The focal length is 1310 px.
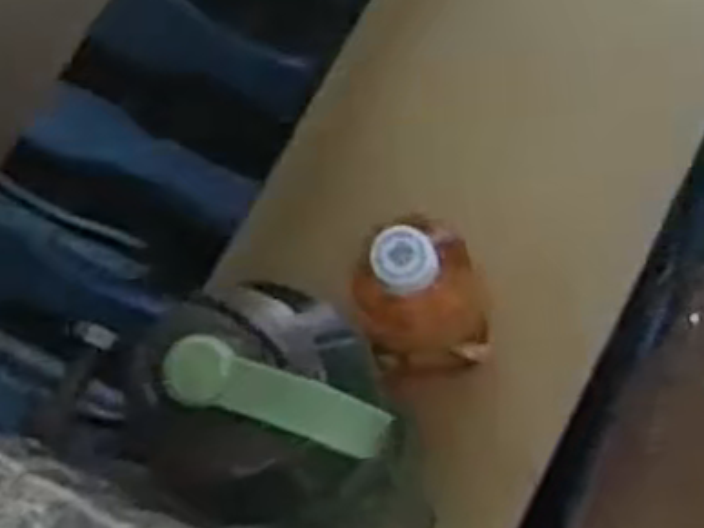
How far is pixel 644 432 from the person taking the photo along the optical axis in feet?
3.252

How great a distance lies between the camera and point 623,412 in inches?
39.50

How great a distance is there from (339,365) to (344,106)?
0.283 metres

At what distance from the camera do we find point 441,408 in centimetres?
74.6

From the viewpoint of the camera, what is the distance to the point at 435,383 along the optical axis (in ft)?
2.426

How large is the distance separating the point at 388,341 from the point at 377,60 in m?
0.232

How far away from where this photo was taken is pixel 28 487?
1.356 feet

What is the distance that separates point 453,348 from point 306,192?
16.6 centimetres

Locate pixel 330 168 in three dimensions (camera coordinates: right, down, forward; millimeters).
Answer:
(-12, -60, 833)

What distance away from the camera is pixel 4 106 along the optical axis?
1.660 ft

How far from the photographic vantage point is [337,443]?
50.5 cm

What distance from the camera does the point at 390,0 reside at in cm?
86.6

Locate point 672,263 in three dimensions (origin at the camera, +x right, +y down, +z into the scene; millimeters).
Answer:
(256, 0, 1031)

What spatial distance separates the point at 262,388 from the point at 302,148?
0.362m

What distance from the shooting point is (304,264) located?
0.818 m

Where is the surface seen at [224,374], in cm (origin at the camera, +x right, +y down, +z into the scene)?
(-4.5, 4.0, 50.1)
